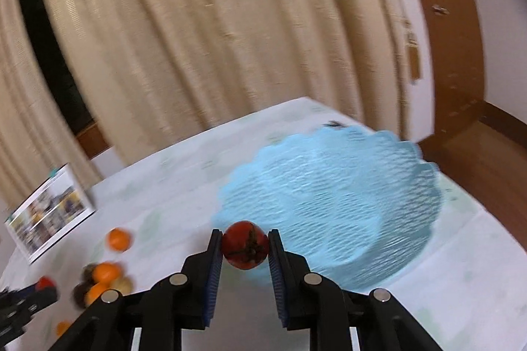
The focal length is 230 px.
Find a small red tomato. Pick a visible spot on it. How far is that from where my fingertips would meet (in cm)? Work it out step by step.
Where the fingertips would meet: pixel (245, 242), depth ≈ 12.9 cm
Small red tomato: pixel (245, 244), depth ≈ 11.0 cm
Ahead = object depth − fingertip depth = 11.0 − 12.9 = -1.9 cm
Right of the fingertips ≈ 0.0 cm
Down from the fingertips ≈ -0.5 cm
Distance = √(ahead² + right² + down²) = √((-1.9)² + 0.0² + (-0.5)²) = 2.0 cm
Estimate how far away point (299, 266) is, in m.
0.09
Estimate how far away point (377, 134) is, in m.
0.23
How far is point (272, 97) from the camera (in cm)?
79.4
